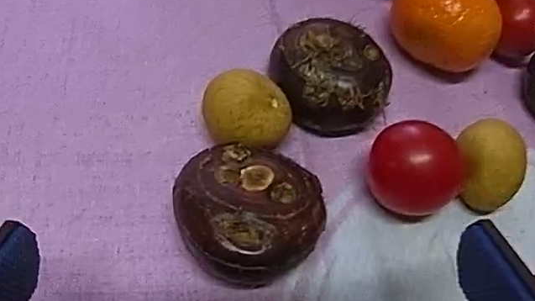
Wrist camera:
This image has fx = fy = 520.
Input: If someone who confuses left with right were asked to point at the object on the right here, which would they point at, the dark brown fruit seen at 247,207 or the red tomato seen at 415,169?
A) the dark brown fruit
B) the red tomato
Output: A) the dark brown fruit
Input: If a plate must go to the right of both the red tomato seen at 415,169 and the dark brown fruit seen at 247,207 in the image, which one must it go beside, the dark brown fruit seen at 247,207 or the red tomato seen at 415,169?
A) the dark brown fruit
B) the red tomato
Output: B) the red tomato
